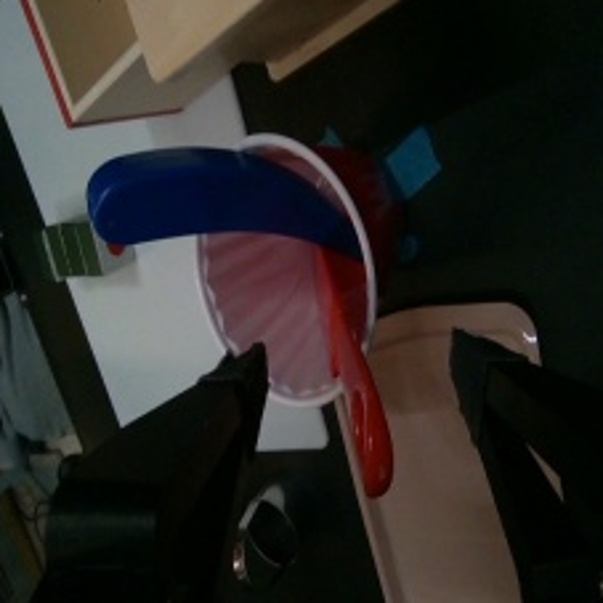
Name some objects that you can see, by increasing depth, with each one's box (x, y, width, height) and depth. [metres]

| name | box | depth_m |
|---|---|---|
| blue plastic utensil | [88, 149, 273, 109] | 0.159 |
| red plastic utensil | [316, 247, 77, 250] | 0.209 |
| green block | [77, 223, 27, 53] | 0.350 |
| metal cup | [234, 475, 85, 115] | 0.354 |
| green block | [61, 223, 24, 53] | 0.364 |
| green block | [43, 226, 26, 56] | 0.377 |

